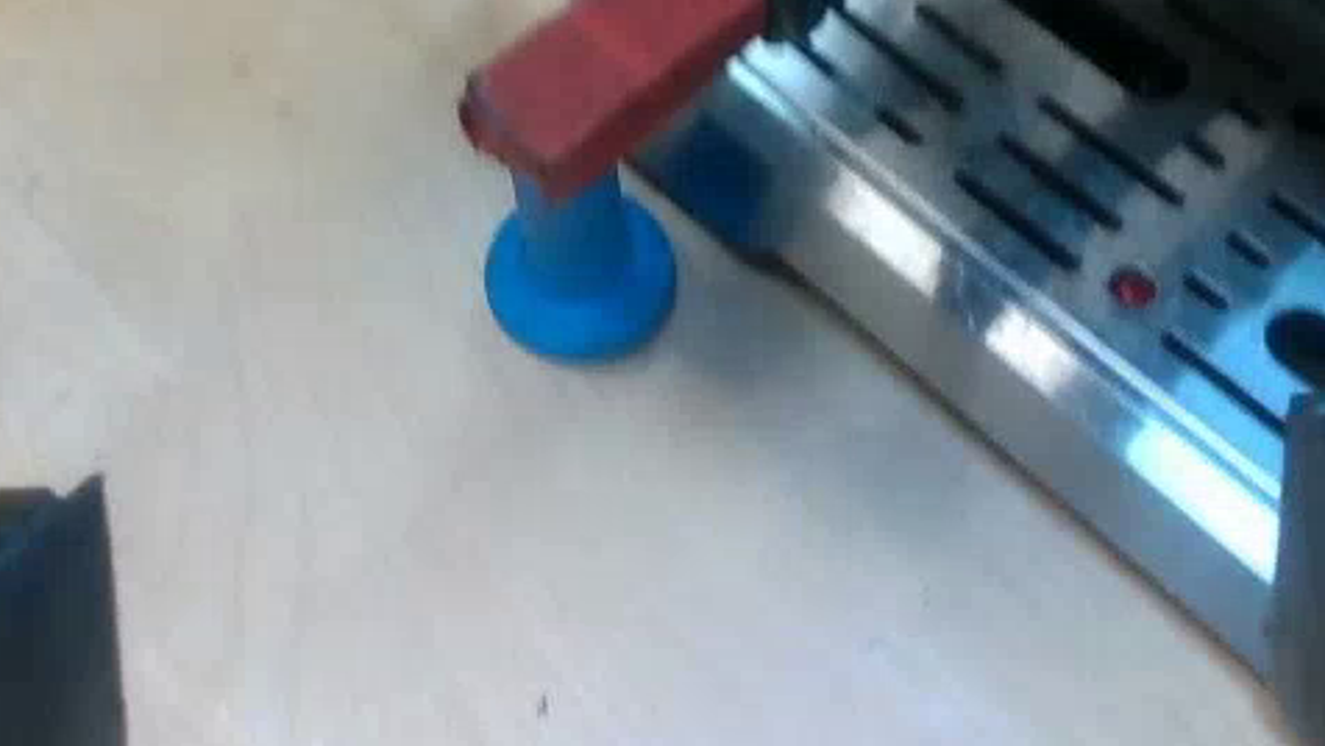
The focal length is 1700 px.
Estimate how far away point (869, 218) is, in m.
0.41
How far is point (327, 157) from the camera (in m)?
0.48
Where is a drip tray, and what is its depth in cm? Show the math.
Pixel: (1114, 196)
Opposite edges: (983, 430), (1312, 23)
Apparent size = √((1312 - 983)² + (430 - 23)²) = 523 px
True size ≈ 13.2 cm
Distance from the camera = focal length · true size / apparent size = 1700 · 13.2 / 523 = 42.9 cm
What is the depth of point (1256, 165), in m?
0.41
